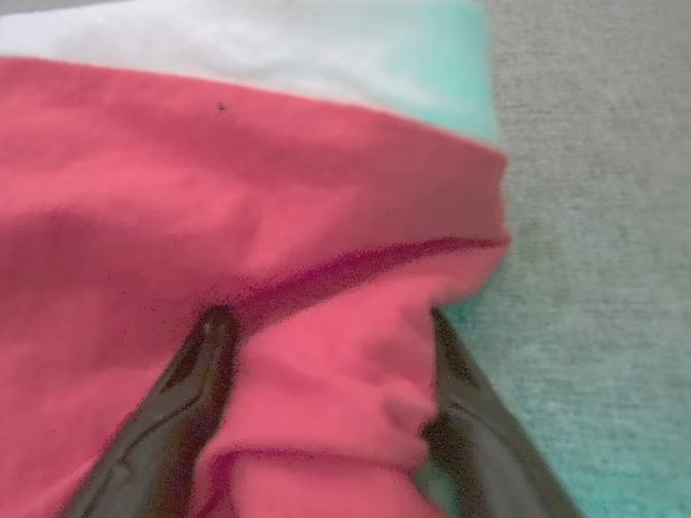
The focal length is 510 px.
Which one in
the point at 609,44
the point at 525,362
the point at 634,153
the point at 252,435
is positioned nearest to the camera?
the point at 252,435

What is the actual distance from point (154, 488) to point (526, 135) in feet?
0.372

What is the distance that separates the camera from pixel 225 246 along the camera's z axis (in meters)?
0.089

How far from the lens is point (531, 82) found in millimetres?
143

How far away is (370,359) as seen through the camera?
8.1 cm

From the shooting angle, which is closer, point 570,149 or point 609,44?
point 570,149

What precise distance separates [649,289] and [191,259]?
0.087 metres

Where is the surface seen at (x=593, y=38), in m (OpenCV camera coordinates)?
(0.072, -0.064, 0.154)

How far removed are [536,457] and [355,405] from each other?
2.6 centimetres

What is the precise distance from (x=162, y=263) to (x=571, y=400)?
0.248ft

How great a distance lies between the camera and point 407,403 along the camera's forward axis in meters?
0.076

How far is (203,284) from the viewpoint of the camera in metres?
0.090

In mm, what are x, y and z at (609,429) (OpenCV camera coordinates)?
(44, 29, 86)

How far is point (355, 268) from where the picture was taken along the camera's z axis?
0.309ft

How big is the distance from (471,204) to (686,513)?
0.060 meters

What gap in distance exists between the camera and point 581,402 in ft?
0.291

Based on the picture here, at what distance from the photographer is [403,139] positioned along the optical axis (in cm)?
8.9

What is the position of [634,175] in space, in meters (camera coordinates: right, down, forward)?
(0.065, -0.019, 0.118)

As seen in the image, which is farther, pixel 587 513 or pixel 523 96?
pixel 523 96

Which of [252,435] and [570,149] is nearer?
[252,435]

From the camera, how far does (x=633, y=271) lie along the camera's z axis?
0.338 feet

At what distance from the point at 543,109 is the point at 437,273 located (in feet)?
0.217

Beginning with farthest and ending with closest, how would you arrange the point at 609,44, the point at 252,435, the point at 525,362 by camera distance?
the point at 609,44 → the point at 525,362 → the point at 252,435
